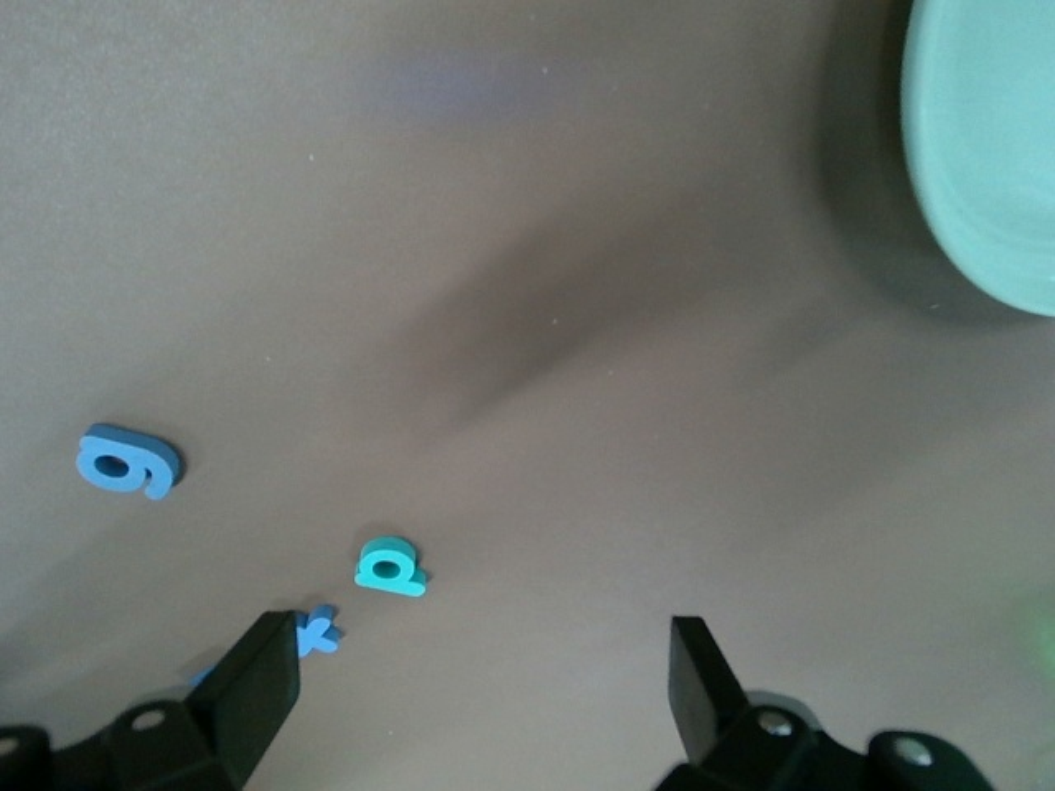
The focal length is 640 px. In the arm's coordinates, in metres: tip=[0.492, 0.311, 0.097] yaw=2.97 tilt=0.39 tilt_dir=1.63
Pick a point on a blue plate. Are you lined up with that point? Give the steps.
Blue plate: pixel (979, 56)
Spot straight below the gripper: (475, 423)
Offset right in the picture: about 0.166 m
Offset up in the picture: about 0.128 m
Picture right, in the arm's axes = (cos(yaw), sin(yaw)) = (cos(2.97), sin(2.97)) = (-0.985, 0.171)
Picture up, in the arm's axes = (-sin(yaw), cos(yaw)) = (-0.171, -0.985)
Move = offset right * picture right + offset up * picture up = 0.166 * (-0.985, 0.171) + 0.128 * (-0.171, -0.985) = (-0.185, -0.098) m
Goal = tip + move = (0.492, 0.311) + (-0.185, -0.098) = (0.307, 0.213) m
Distance to move = sqrt((-0.185)^2 + (-0.098)^2) = 0.209 m
Lined up (within 0.02 m)? 0.209 >= 0.02, so no
